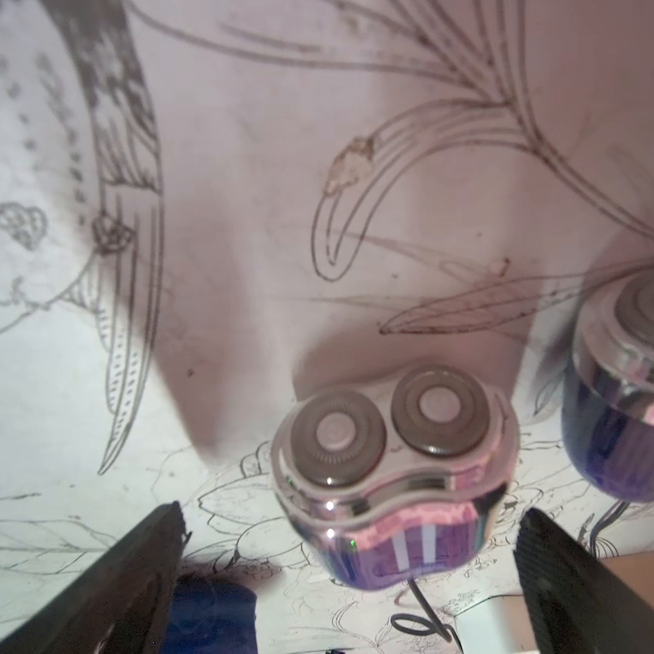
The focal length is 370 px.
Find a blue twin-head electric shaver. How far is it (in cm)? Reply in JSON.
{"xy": [389, 480], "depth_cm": 7.6}
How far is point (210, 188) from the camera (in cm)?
6.3
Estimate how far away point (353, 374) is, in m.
0.097
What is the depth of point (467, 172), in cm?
6.9
